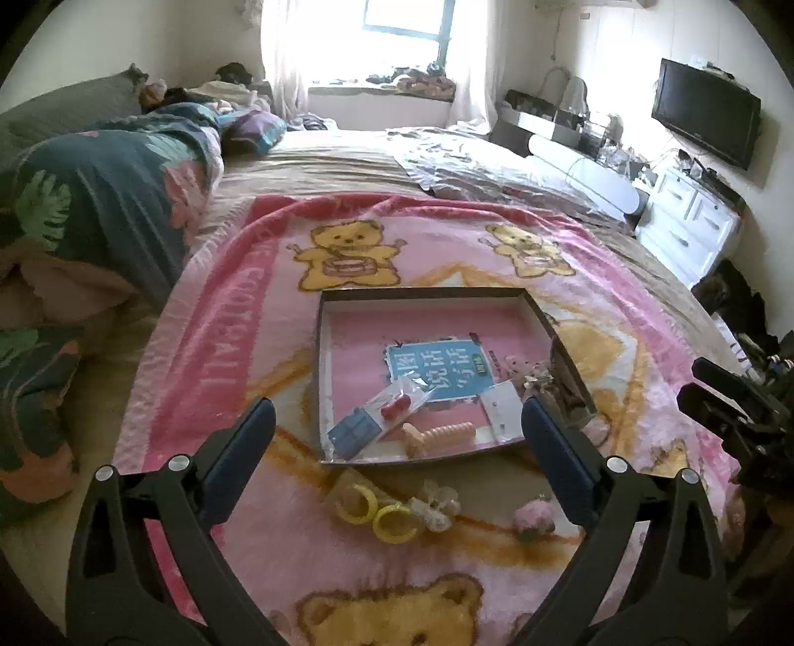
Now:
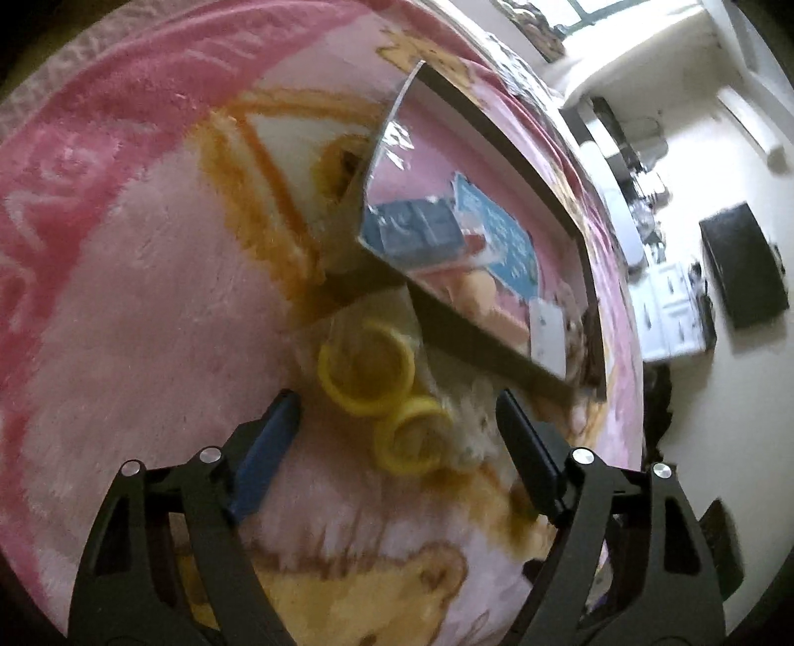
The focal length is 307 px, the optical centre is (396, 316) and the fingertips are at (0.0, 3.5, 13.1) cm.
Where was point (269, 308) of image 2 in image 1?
[312, 494]
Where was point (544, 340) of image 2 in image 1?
[501, 416]
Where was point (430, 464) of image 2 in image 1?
[413, 533]
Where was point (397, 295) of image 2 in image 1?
[349, 472]
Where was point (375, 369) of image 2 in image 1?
[359, 502]
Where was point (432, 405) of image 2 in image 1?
[388, 509]
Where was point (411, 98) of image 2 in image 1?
[334, 316]
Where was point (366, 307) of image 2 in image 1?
[342, 481]
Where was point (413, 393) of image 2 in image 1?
[379, 507]
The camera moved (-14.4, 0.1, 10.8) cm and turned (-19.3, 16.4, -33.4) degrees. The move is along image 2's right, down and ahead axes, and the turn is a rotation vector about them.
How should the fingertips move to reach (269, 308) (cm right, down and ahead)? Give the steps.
Match in image 1: (312, 494)
Lens distortion: too large to triangulate
Depth ~ 11.5 cm
Right of the camera ~ -5.1 cm
Down from the camera ~ -0.3 cm
From the fingertips = (right, down, depth) - fingertips = (-5.1, -0.3, 11.5) - (0.0, 3.5, 13.1) = (-5.1, -3.8, -1.6) cm
Between the fingers? no
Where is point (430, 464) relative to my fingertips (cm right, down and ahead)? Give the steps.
Match in image 1: (413, 533)
Lens distortion: too large to triangulate
Depth ~ 11.6 cm
Right of the camera ~ 1.4 cm
Down from the camera ~ 6.1 cm
From the fingertips = (right, down, depth) - fingertips = (1.4, 6.1, 11.6) - (0.0, 3.5, 13.1) = (1.4, 2.6, -1.5) cm
Between the fingers? no
